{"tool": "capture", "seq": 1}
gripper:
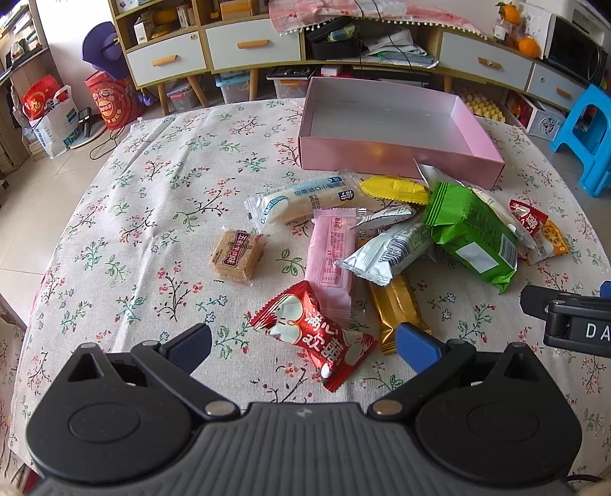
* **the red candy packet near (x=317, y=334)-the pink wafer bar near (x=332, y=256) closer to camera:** The red candy packet.
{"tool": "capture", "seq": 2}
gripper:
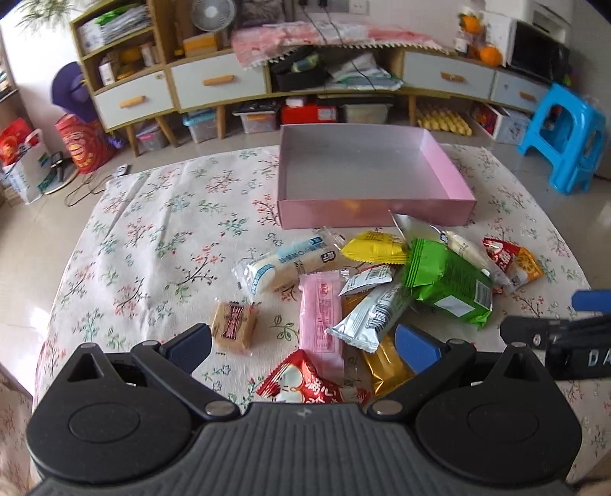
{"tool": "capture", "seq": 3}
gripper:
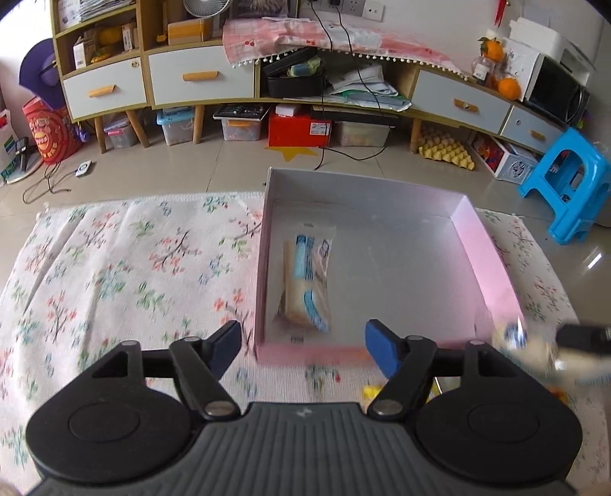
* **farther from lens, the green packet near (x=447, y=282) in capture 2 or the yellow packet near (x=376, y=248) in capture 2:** The yellow packet.
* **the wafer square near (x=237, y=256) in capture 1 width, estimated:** 39 millimetres.
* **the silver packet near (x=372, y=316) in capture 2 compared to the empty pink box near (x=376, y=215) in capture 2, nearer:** The silver packet.
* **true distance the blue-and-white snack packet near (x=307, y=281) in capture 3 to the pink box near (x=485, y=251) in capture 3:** 212 millimetres.
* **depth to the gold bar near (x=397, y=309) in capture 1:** 207 millimetres.
